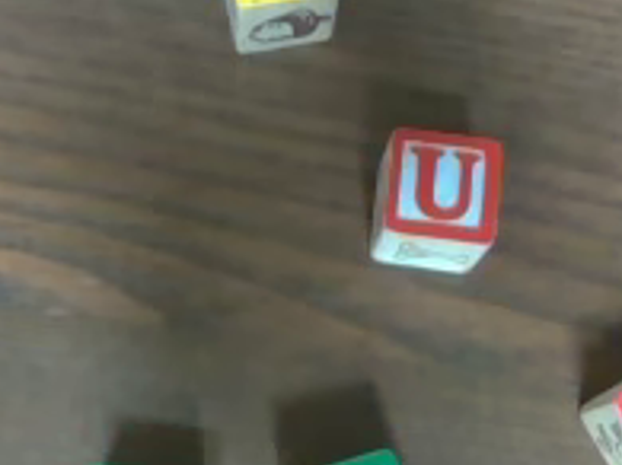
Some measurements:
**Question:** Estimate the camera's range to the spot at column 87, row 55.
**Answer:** 320mm.

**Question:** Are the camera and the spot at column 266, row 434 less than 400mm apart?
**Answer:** Yes.

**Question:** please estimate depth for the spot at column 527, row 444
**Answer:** It's about 294mm away.

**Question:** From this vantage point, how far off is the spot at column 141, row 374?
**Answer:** About 292mm from the camera.

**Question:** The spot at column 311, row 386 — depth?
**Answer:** I'd estimate 294mm.

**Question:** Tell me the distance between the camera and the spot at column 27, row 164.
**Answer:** Looks like 308mm.

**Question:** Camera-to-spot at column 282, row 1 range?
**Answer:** Close to 297mm.

